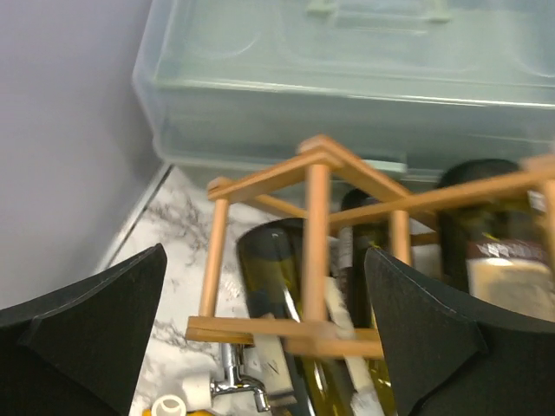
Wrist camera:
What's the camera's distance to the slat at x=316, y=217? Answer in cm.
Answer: 20.6cm.
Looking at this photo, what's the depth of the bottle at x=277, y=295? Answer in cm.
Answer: 23.1cm.
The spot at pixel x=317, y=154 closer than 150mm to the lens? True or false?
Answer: False.
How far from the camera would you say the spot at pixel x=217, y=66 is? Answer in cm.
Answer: 27.8cm.
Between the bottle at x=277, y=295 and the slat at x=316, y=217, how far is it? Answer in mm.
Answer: 63mm.
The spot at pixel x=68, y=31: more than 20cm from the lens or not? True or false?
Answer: True.
